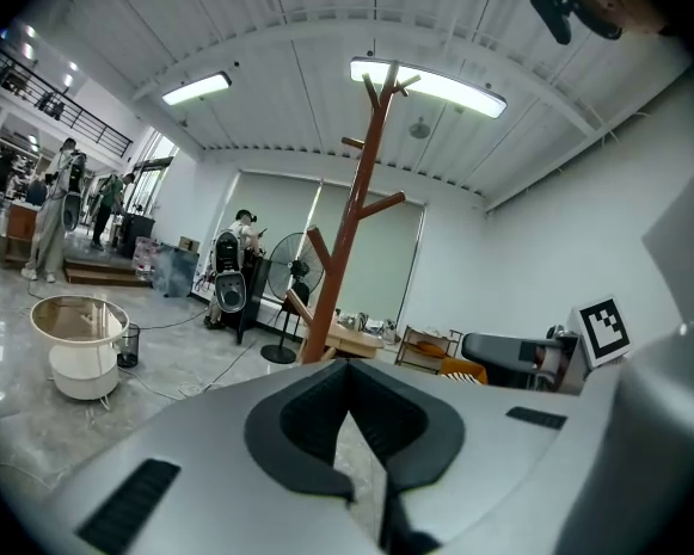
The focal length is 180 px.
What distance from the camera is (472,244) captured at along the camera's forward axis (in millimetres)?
2429

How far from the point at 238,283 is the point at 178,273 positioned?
5.161 ft

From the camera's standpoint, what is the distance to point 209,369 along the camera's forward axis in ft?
4.00

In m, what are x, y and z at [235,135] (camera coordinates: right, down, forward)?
(-1.888, -2.416, 2.281)

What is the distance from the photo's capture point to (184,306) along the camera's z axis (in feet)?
7.07

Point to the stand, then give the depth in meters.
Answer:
(339,247), 0.311 meters

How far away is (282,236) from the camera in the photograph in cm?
278.8

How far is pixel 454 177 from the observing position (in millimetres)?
2209

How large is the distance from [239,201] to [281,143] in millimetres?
1280

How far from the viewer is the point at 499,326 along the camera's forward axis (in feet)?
6.12

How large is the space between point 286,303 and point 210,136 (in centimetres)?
338.7

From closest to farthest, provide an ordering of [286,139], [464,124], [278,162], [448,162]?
[464,124], [448,162], [286,139], [278,162]

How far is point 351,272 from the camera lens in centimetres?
271.0

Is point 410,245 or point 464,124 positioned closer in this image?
point 464,124

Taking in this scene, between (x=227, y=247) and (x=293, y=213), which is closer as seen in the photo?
(x=227, y=247)

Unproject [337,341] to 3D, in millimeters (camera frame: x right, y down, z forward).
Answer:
(-104, 707, 1911)

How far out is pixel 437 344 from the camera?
89.71 inches

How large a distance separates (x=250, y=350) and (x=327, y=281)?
6.551ft
